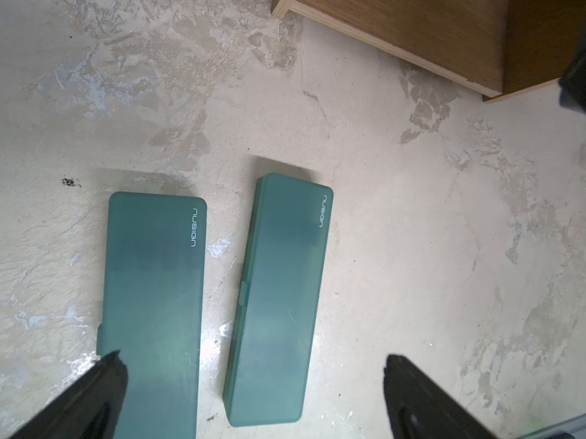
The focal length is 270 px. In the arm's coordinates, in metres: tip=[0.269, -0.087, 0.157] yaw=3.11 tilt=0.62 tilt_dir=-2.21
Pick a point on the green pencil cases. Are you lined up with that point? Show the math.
Green pencil cases: pixel (155, 294)
Going straight down, the gripper lands at: (198, 291)
Offset right in the picture ≈ -0.030 m
Offset up in the picture ≈ 0.001 m
Picture right, in the arm's axes = (cos(yaw), sin(yaw)) = (cos(3.11), sin(3.11)) = (-1.000, 0.032)
Picture up, in the arm's axes = (-sin(yaw), cos(yaw)) = (-0.032, -1.000)
Move = offset right × picture right + offset up × picture up = -0.030 × (-1.000, 0.032) + 0.001 × (-0.032, -1.000) = (0.030, -0.002) m
Goal = tip + move = (0.269, -0.087) + (0.030, -0.002) = (0.299, -0.089) m
Length of the move = √(0.030² + (-0.002)²) = 0.030 m
Lined up (within 0.02 m)? 0.030 ≥ 0.02, so no
